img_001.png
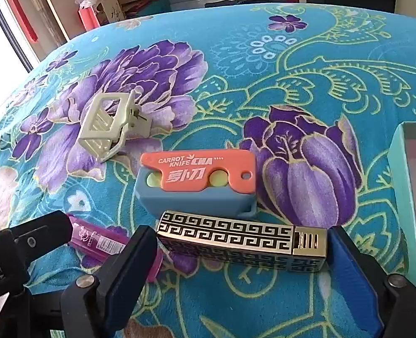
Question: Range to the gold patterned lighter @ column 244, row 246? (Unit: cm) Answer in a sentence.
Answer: The camera's distance to the gold patterned lighter @ column 244, row 246 comes out to 11 cm.

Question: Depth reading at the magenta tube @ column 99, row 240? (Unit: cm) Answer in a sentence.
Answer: The magenta tube @ column 99, row 240 appears at a camera distance of 14 cm.

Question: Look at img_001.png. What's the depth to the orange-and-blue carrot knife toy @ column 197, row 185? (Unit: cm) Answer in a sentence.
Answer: By my estimate, the orange-and-blue carrot knife toy @ column 197, row 185 is 14 cm from the camera.

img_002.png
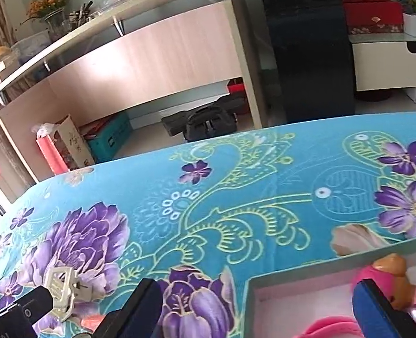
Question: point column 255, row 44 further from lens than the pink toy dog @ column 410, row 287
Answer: Yes.

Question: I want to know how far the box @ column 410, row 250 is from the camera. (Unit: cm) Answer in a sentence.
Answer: Relative to the camera, the box @ column 410, row 250 sits at a depth of 15 cm.

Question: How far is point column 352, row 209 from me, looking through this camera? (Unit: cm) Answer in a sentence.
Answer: From the viewpoint of this photo, point column 352, row 209 is 23 cm away.

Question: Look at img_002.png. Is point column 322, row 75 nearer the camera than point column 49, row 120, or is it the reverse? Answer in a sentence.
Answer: Of point column 322, row 75 and point column 49, row 120, nearest the camera position is point column 322, row 75.

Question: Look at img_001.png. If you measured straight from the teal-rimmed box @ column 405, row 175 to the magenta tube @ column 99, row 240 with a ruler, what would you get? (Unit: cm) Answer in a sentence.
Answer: The real-world distance between the teal-rimmed box @ column 405, row 175 and the magenta tube @ column 99, row 240 is approximately 17 cm.

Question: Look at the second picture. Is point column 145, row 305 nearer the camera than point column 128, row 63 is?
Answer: Yes.

